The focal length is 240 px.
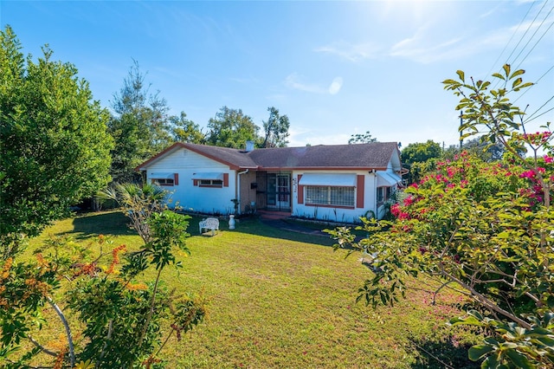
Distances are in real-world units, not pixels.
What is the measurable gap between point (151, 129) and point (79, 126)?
92.9 feet

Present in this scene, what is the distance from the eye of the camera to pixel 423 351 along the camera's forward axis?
198 inches

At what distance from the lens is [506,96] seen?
3096 mm

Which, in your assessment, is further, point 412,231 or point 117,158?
point 117,158

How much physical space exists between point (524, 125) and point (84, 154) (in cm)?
982

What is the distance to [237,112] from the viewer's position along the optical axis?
55.7m

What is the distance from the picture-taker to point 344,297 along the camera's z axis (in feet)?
23.8

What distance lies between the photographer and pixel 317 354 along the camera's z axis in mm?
4961

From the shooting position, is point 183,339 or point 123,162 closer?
point 183,339

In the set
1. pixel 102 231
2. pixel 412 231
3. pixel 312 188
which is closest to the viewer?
pixel 412 231

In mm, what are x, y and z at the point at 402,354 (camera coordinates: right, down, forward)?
(2561, 3482, 4945)

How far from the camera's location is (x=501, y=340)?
5.33 feet

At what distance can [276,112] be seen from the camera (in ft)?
188

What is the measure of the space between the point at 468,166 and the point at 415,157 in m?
40.3

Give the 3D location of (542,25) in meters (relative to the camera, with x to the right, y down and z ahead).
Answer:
(8.72, -5.22, 7.94)

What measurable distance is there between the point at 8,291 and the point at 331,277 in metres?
8.03

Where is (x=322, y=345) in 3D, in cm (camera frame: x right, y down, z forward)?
(98, 348, 523)

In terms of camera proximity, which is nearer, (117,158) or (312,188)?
(312,188)

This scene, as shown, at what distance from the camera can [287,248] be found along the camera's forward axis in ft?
39.6

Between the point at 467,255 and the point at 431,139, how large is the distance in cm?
4895

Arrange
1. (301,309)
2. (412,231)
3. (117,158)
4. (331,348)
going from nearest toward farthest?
(412,231) → (331,348) → (301,309) → (117,158)

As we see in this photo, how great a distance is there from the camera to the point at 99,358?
2.77 metres

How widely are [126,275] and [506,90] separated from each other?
17.3ft
